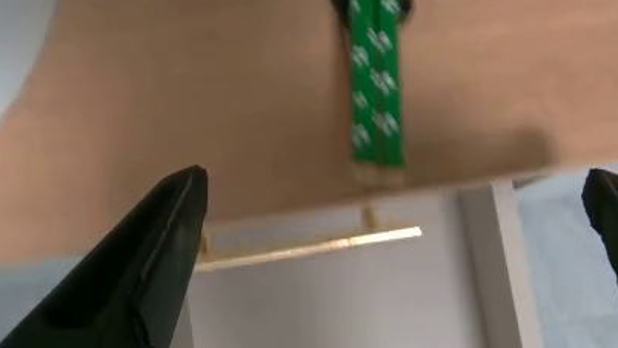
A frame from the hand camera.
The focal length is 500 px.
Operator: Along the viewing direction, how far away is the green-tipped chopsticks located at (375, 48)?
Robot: Close to 0.155 m.
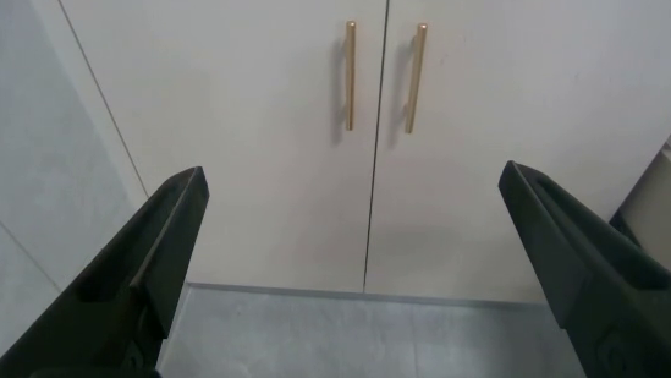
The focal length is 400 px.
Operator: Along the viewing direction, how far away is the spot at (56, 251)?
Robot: Close to 0.520 m.
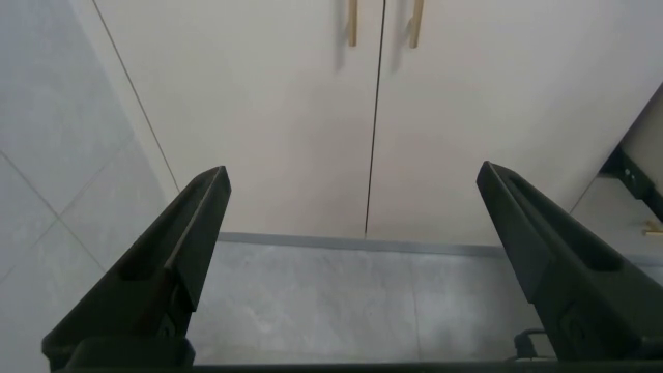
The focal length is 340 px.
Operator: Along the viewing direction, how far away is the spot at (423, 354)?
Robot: Close to 0.679 m.
